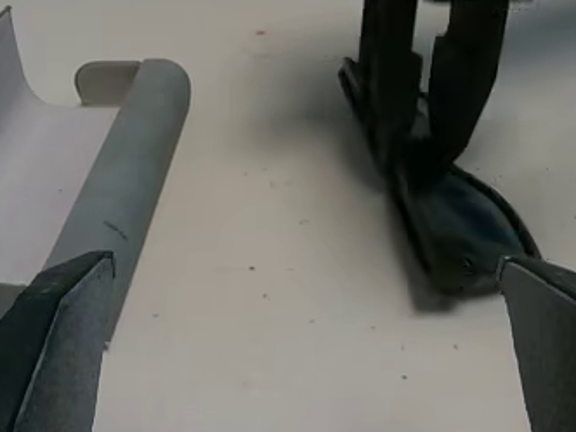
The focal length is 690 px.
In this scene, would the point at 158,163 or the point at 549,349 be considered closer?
the point at 549,349

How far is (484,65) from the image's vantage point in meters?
0.232

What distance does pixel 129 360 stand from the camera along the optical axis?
209mm

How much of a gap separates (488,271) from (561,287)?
0.120m

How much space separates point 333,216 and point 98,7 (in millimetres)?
250

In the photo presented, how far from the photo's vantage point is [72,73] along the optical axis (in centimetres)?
35.5

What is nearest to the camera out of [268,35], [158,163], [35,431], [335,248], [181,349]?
[35,431]

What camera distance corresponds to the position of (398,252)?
0.795 feet

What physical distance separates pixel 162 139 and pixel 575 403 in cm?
21.3

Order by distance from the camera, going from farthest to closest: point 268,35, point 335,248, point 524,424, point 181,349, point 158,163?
point 268,35, point 158,163, point 335,248, point 181,349, point 524,424

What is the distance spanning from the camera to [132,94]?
28.4 cm

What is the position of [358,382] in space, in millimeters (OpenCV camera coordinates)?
(20, 48, 201)

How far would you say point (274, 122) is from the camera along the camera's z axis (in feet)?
1.016

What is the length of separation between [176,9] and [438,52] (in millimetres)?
223

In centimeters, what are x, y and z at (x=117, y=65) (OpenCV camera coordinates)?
(-7.7, -6.9, 30.3)

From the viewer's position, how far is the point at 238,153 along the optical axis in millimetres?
292

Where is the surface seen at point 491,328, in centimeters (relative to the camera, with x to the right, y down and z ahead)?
(6.2, 3.4, 21.4)

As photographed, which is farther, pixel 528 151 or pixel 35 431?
pixel 528 151

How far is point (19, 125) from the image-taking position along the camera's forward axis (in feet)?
0.998

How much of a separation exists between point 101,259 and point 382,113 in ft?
0.525

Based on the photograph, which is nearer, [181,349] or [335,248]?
[181,349]

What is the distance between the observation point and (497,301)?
0.223 meters

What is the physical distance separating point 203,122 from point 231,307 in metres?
0.116
